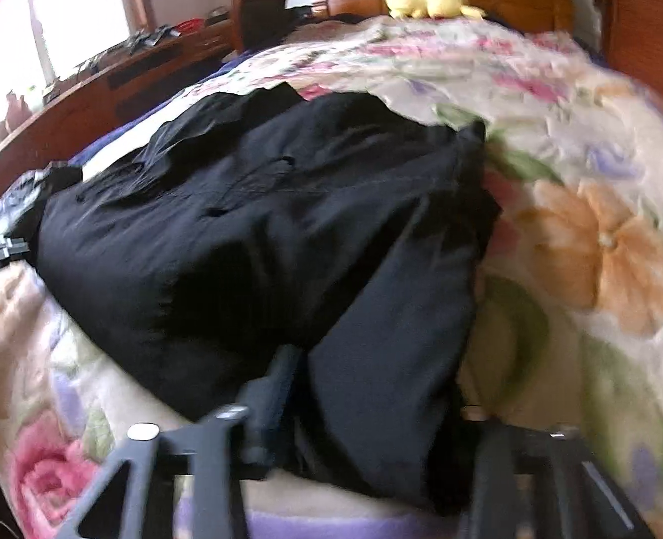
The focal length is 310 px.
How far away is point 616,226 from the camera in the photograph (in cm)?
16.7

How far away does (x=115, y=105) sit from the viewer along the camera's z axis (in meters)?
0.959

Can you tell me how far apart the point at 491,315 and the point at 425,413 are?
84mm

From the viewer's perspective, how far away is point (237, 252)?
144 mm

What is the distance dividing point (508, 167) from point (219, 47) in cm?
177.8

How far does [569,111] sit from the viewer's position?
1.096 ft

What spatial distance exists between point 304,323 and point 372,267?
0.122 feet

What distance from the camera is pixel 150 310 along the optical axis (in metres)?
0.145

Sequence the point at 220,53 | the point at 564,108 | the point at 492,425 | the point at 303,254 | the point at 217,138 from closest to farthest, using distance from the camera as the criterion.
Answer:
the point at 492,425 → the point at 303,254 → the point at 217,138 → the point at 564,108 → the point at 220,53

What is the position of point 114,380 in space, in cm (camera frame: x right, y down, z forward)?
(-14.6, 7.2, 16.1)

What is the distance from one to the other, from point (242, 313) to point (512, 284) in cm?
14.2

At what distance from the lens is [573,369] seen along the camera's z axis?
0.375ft

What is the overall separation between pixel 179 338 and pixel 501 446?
14.4 centimetres

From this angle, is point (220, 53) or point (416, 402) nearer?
point (416, 402)

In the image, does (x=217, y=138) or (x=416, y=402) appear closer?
(x=416, y=402)

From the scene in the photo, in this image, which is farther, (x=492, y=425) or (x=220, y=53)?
(x=220, y=53)

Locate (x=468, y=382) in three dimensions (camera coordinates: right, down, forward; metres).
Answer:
(0.059, 0.050, 0.121)

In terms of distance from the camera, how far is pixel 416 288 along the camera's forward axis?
0.110 metres

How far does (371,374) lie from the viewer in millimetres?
98

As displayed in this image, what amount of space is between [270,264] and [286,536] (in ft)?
0.400

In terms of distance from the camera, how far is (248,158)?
8.77 inches

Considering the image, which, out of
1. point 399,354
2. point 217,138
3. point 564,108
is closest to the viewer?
point 399,354

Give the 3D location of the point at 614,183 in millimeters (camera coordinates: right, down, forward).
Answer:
(288, -92, 212)
